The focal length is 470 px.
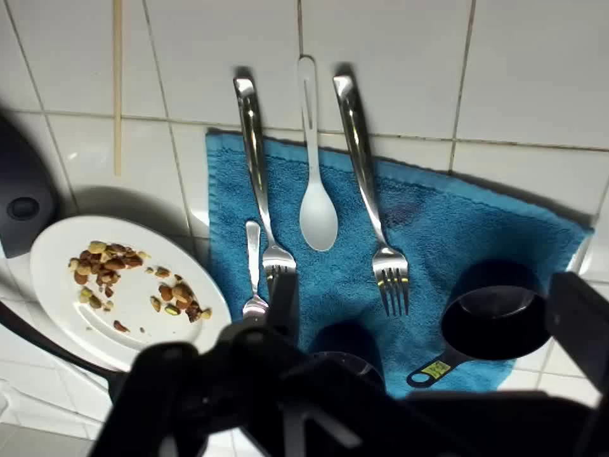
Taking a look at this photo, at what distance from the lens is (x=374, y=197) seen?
350 millimetres

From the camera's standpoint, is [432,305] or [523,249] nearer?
[523,249]

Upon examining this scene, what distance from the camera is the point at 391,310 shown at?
40.0cm

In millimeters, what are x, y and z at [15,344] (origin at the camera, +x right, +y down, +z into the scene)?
(-363, 147, 614)

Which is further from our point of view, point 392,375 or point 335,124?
point 392,375

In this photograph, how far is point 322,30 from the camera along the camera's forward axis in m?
0.310

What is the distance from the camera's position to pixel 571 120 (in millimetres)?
300

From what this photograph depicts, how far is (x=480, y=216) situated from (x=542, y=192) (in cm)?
4.7

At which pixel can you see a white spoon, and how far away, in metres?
(317,215), 0.369 metres

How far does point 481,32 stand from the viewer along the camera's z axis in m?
0.286

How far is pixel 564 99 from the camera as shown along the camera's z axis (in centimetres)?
29.4

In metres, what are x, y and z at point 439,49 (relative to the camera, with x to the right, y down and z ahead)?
(0.088, -0.116, 0.297)

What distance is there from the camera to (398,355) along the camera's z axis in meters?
0.437

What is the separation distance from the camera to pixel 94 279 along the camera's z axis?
18.21 inches

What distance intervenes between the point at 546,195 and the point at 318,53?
193 mm

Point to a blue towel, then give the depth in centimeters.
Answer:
[423, 209], 35.2 centimeters

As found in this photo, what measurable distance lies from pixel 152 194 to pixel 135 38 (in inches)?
5.05

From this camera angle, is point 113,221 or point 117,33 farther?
point 113,221

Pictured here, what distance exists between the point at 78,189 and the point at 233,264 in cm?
15.6
